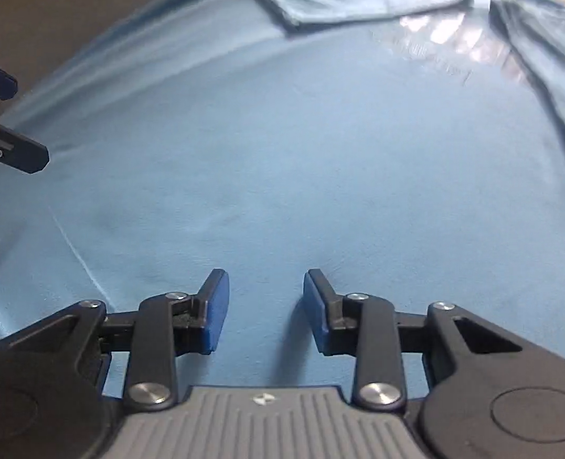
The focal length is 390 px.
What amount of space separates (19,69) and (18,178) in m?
0.150

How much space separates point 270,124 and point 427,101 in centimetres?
10.2

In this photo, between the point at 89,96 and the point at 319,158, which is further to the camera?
the point at 89,96

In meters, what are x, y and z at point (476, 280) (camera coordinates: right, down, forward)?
(0.093, 0.026, 0.172)

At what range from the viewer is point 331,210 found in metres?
0.197

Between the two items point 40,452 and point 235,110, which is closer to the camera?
point 40,452

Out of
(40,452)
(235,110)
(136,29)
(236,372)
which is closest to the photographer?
(40,452)

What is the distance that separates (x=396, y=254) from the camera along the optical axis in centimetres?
18.3

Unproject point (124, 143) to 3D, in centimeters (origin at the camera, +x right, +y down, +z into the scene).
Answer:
(-10.0, -5.3, 22.9)

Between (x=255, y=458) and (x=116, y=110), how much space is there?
0.252 meters

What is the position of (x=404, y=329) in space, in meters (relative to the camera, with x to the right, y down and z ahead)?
(0.030, 0.025, 0.092)

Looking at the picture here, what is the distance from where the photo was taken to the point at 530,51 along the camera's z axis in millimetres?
253

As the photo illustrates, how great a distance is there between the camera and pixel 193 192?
209 millimetres

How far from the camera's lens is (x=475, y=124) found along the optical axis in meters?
0.219

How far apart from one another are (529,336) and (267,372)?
12.3 centimetres

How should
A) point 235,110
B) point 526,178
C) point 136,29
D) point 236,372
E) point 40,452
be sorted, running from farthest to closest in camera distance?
point 136,29 > point 235,110 > point 526,178 > point 236,372 > point 40,452

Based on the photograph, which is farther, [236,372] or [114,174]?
[114,174]

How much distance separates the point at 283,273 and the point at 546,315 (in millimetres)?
133

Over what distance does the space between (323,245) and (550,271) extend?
12.2 cm

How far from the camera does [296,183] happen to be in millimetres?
206

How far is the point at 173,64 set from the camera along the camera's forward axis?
26.4cm

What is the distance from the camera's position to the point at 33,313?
0.571 ft

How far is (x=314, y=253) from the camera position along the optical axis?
186 millimetres
